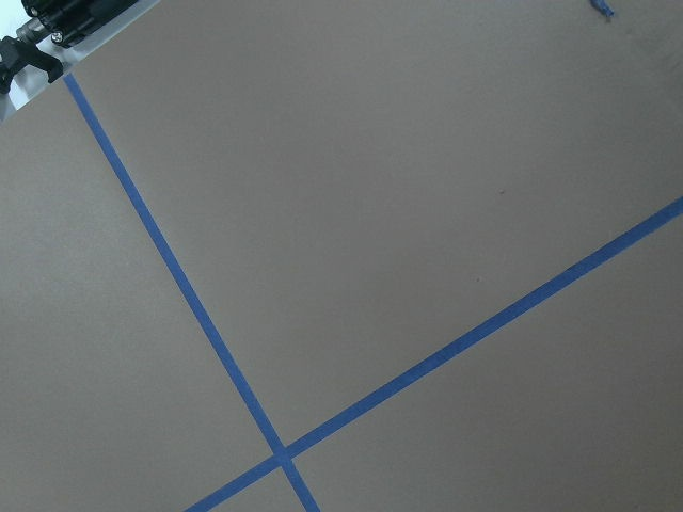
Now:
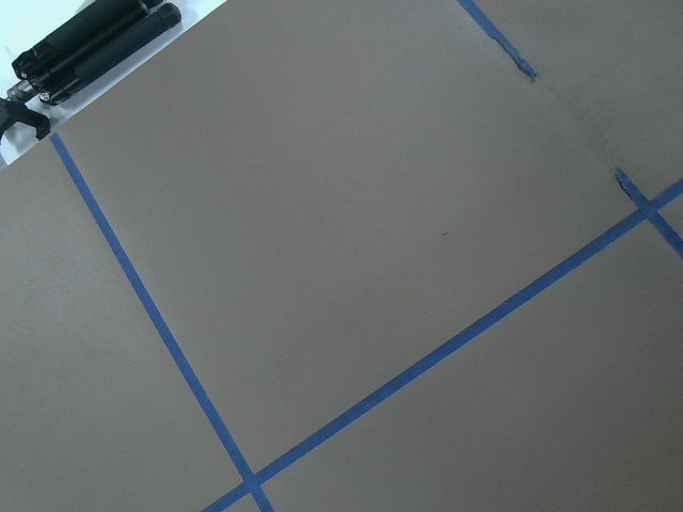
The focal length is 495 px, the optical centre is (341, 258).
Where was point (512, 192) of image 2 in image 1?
[580, 147]
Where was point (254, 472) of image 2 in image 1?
[285, 444]
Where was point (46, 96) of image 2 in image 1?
[58, 36]
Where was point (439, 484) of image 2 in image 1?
[486, 465]
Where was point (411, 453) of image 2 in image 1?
[457, 431]
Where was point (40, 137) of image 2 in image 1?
[52, 80]
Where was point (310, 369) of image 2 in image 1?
[347, 337]
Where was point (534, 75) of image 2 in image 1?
[610, 14]
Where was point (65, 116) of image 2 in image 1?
[79, 58]
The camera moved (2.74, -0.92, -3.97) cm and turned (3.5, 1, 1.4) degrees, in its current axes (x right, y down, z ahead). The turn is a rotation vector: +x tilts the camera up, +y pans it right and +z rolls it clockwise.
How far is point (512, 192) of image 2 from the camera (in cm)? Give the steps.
In image 1: (580, 147)
Lens distortion: small
Without the rotation = (580, 147) rotated by (-3.5, -1, -1.4) degrees = (564, 174)
Shift in x = 564 − 512 = 52 px
Pixels from centre = 564 − 341 = 223 px
Depth = (focal length × move right − pixels from centre × move ahead) ÷ shift = (495 × 2.74 − 223 × (-3.97)) ÷ 52 = (1356.3 − (-885.31)) ÷ 52 = 2241.61 ÷ 52 = 43.1 cm
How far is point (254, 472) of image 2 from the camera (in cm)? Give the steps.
In image 1: (285, 444)
Lens distortion: small
Without the rotation = (285, 444) rotated by (-3.5, -1, -1.4) degrees = (280, 481)
Shift in x = 280 − 254 = 26 px
Pixels from centre = 280 − 341 = -61 px
Depth = (focal length × move right − pixels from centre × move ahead) ÷ shift = (495 × 2.74 − (-61) × (-3.97)) ÷ 26 = (1356.3 − 242.17) ÷ 26 = 1114.13 ÷ 26 = 42.9 cm
